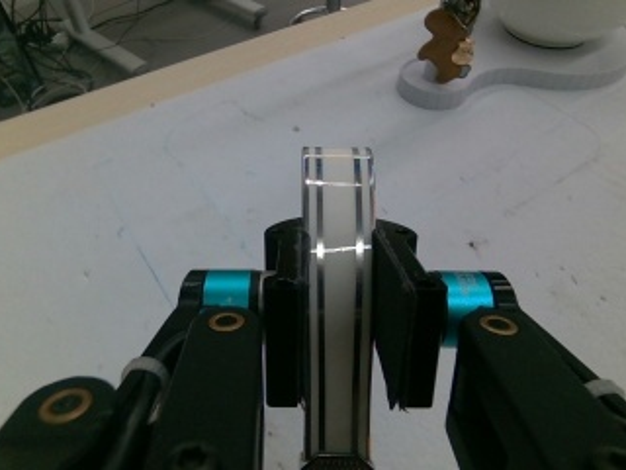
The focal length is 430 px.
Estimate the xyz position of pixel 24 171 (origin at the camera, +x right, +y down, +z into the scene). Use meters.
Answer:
(-0.207, -0.046, 0.294)

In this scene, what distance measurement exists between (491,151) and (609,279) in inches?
4.62

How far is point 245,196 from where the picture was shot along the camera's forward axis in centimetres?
28.5

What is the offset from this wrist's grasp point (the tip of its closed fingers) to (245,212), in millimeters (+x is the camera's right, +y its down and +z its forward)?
(-49, -22, 163)

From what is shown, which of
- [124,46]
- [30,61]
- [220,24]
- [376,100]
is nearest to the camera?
[376,100]

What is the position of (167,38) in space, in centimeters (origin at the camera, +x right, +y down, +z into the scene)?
(-58.4, -78.7, 166.6)

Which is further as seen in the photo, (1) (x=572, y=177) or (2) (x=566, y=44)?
(2) (x=566, y=44)

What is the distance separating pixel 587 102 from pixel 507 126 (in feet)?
0.273

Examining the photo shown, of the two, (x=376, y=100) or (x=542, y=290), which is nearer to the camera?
(x=542, y=290)

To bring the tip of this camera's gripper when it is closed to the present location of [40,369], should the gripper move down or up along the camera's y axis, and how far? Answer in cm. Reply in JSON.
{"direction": "down", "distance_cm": 6.1}

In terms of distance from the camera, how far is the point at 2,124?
0.353 meters

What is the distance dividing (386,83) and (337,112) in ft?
0.203

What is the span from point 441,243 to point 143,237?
0.606ft

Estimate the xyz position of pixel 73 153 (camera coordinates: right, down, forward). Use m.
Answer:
(-0.178, -0.060, 0.306)

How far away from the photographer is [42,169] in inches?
11.65

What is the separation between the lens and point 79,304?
0.760ft

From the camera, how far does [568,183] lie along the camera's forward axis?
0.302 m

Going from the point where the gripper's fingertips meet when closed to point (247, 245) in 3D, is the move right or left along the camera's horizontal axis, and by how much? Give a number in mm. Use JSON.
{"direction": "left", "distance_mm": 45}

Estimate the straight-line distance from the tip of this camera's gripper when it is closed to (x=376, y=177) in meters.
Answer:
0.196

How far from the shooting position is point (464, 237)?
269 mm

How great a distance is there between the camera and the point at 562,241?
26.9 centimetres

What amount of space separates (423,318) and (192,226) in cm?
21.8

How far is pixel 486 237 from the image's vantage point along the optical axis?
0.269 meters

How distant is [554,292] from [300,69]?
0.272 m

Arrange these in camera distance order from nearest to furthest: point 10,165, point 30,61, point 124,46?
point 10,165, point 30,61, point 124,46

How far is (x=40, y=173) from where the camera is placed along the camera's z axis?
0.961 feet

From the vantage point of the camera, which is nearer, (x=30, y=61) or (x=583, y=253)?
(x=583, y=253)
